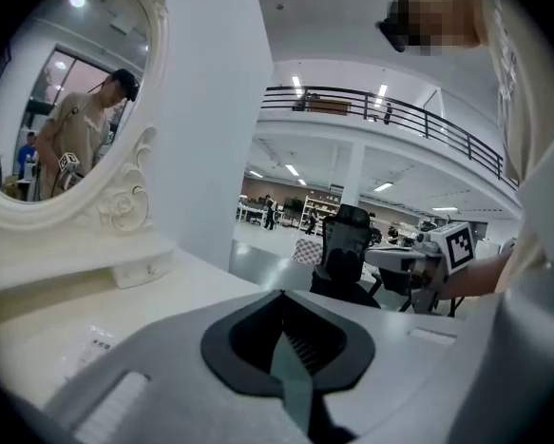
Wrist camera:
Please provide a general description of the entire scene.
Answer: The photo shows a bright, spacious indoor workspace with an upper level bordered by a dark railing. In the foreground, part of a gripper is visible above a pale tabletop, with an ornate white-framed mirror to the left. A person stands on the right near a device bearing a black-and-white marker, and other people are visible in the background.
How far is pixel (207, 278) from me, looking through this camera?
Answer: Approximately 42.3 cm.
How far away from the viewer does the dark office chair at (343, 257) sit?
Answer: Approximately 125.8 cm.
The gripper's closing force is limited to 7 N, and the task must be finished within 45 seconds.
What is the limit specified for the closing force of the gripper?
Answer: 7 N
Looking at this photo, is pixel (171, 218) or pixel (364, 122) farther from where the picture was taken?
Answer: Pixel (364, 122).
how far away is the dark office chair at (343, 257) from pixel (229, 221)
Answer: Approximately 105.8 cm.
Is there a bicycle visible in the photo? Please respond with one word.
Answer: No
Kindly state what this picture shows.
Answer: The picture shows a wide-angle view from a gripper at a white vanity-style table with a mirror, with a large open workspace behind it.
